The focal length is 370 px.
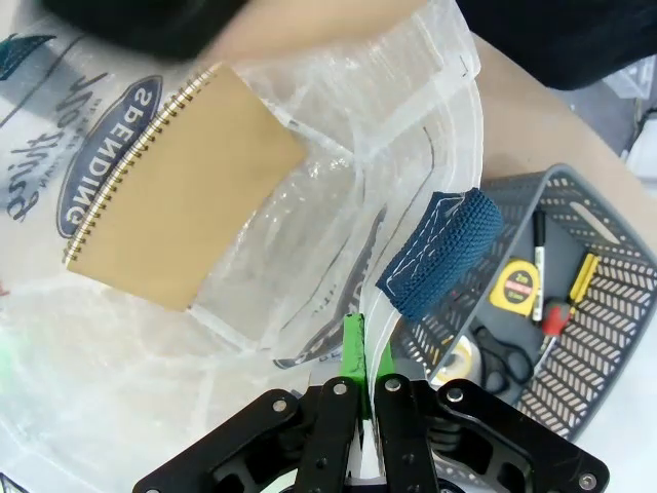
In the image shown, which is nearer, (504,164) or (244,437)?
(244,437)

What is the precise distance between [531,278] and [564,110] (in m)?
0.217

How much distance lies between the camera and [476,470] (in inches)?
3.47

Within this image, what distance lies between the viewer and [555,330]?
0.377 meters

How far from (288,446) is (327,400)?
17 mm

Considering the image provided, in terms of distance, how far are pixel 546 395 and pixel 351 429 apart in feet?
1.275

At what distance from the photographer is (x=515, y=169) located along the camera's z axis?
1.256 ft

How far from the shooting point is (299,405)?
9.9 cm

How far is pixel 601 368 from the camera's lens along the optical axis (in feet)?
0.987

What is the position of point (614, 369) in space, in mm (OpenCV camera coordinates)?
(293, 112, 283)

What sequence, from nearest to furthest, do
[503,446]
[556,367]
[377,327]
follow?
[503,446], [377,327], [556,367]

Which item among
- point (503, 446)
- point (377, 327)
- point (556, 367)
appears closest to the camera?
point (503, 446)

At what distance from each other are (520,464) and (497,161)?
0.381 meters

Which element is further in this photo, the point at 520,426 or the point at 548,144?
the point at 548,144

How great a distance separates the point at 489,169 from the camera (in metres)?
0.385

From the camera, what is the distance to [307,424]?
9.4cm

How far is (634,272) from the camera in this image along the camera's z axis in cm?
30.7

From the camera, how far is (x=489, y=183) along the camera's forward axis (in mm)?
360

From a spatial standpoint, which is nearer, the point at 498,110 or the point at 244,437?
the point at 244,437

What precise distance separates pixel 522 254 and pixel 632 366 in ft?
0.987

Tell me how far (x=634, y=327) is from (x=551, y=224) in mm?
155

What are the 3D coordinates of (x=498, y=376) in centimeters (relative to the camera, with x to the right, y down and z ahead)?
(20.4, 13.9, 39.0)

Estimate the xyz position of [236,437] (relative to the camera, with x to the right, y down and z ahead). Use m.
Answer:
(-0.022, 0.045, 0.086)
